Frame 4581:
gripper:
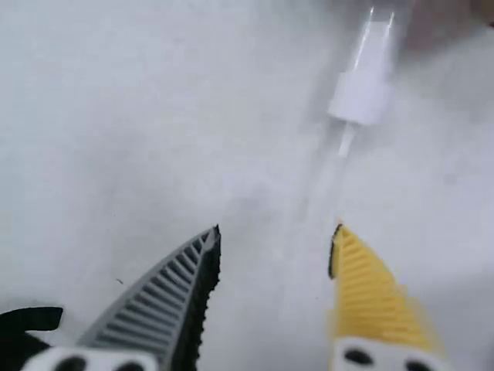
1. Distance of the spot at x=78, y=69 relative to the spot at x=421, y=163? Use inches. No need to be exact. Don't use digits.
seven inches
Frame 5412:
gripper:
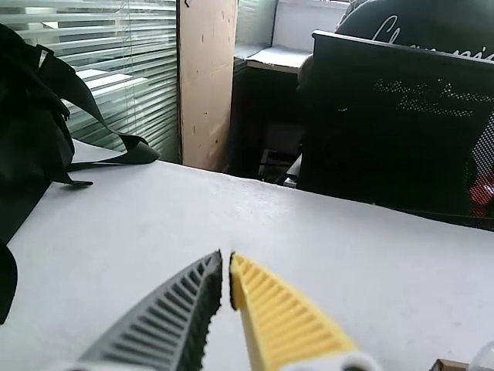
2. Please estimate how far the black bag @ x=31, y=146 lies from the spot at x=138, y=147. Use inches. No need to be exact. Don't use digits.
five inches
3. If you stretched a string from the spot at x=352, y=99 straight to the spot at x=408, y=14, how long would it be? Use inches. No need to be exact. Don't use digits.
thirteen inches
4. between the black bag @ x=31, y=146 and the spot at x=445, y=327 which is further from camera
the black bag @ x=31, y=146
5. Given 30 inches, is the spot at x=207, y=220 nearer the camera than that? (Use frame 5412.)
yes
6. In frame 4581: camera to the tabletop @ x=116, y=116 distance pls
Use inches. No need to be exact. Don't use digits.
eight inches
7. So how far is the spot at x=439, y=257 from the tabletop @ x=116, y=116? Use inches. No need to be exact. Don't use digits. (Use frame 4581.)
seven inches
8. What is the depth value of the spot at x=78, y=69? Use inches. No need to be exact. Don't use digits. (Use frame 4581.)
eight inches
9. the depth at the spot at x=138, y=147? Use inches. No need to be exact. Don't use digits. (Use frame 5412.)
twenty inches
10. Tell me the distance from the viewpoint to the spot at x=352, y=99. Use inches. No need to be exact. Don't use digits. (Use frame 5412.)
twenty-one inches
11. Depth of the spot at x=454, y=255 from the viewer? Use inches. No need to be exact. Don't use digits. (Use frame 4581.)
seven inches
